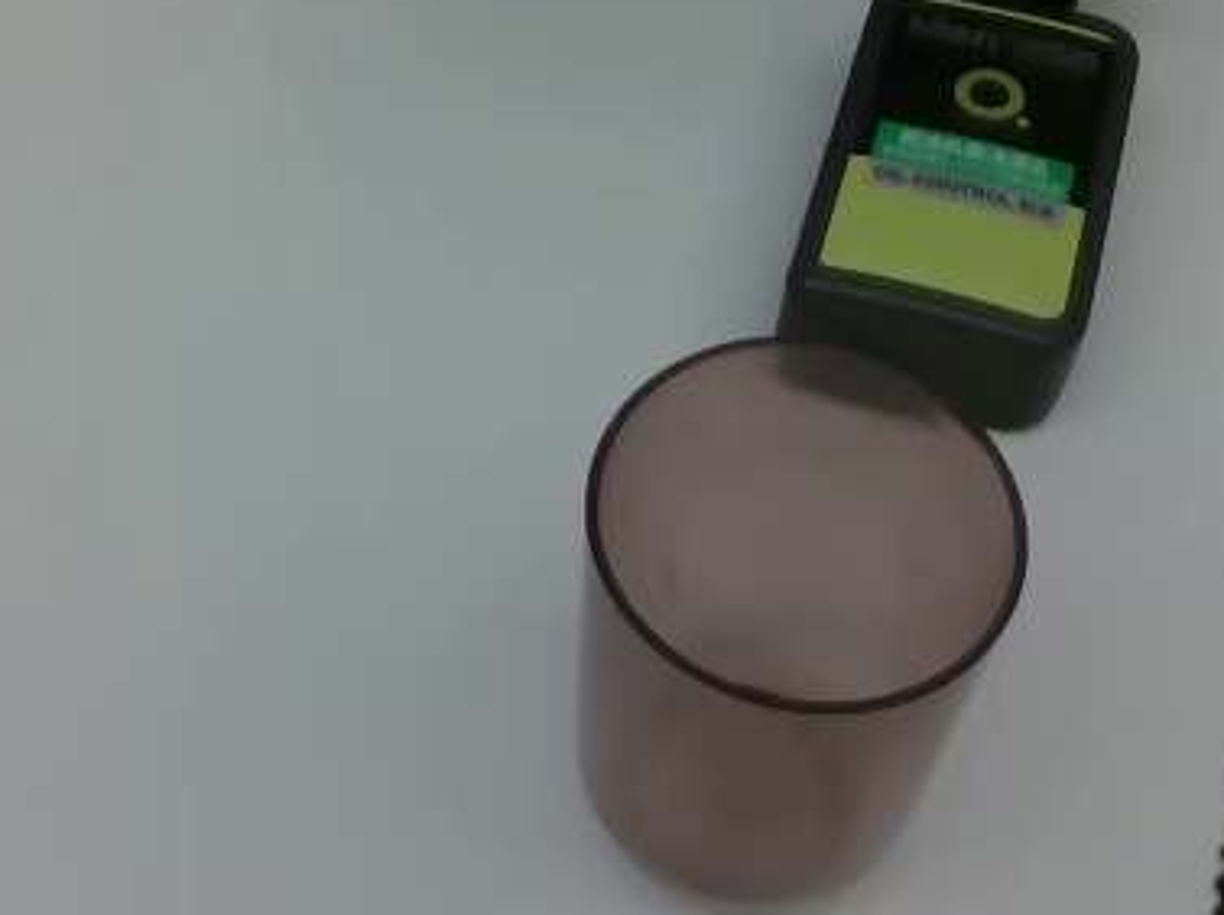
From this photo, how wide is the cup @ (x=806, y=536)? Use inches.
Roughly 2.5 inches

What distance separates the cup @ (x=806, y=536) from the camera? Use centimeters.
Roughly 36.2 centimeters

